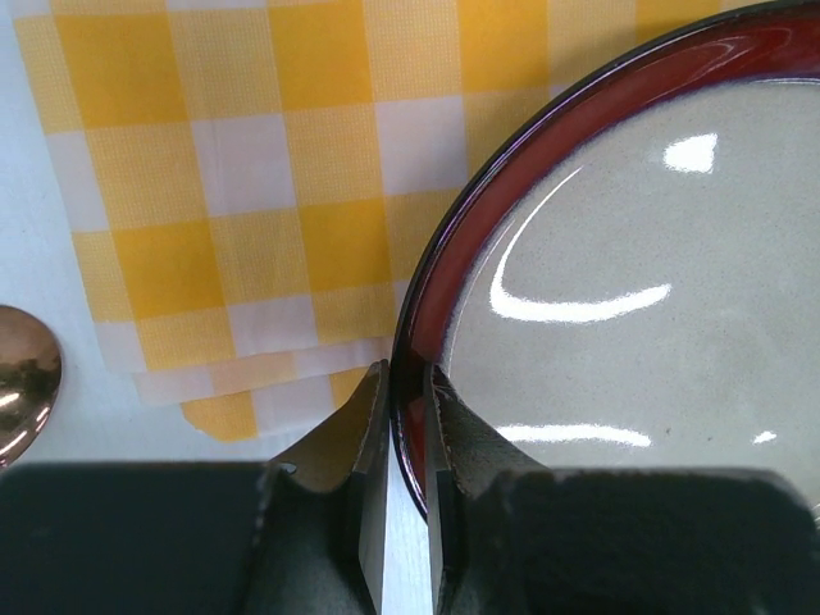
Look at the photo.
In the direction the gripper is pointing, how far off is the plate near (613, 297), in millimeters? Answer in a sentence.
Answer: In the gripper's forward direction, the gap from the tips to the plate near (613, 297) measures 17 mm.
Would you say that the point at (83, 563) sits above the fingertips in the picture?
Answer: No.
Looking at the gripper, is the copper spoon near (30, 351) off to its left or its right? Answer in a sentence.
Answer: Relative to the gripper, the copper spoon near (30, 351) is on the left.
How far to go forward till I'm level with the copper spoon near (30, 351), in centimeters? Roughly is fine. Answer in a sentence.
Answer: Along the gripper's pointing direction, the copper spoon near (30, 351) lies ahead of the fingertips by 1 cm.
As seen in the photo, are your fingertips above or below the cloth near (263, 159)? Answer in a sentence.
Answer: In the photo, the fingertips are below the cloth near (263, 159).
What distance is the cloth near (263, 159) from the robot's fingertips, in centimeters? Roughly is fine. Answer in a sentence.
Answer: The gap from the gripper tips to the cloth near (263, 159) is around 7 cm.
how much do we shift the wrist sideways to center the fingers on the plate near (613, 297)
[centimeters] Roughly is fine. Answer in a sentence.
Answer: Taken left-right from the claw, the plate near (613, 297) is located 6 cm to the right.
